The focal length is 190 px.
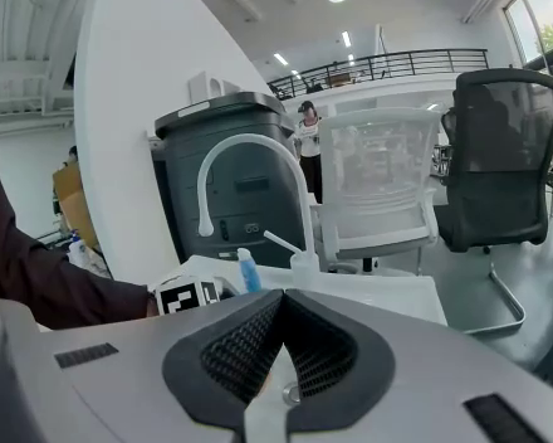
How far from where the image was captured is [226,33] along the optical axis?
1.85 m

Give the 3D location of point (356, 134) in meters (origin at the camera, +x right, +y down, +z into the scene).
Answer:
(0.251, -0.271, 0.523)

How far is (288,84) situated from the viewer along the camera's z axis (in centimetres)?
443.7

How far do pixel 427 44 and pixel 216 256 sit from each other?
635.9 cm

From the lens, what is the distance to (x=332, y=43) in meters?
3.58

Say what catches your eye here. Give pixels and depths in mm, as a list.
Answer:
- dark bin [241,170]: 640 mm

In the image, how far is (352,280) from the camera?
0.40 m

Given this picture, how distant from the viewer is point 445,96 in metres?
3.20

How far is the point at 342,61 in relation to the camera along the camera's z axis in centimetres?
391.8

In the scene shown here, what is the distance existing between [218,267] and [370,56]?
6064 millimetres

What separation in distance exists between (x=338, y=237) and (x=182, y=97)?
72.21 inches

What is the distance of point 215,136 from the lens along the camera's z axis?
2.017ft

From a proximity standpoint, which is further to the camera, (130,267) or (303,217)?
(130,267)

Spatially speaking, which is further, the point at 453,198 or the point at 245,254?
the point at 453,198

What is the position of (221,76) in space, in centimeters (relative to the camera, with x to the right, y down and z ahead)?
(-69.7, -174.5, 186.8)

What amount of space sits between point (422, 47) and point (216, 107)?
6.01m

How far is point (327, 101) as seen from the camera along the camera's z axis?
408.6 cm

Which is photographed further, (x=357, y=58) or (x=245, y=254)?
(x=357, y=58)
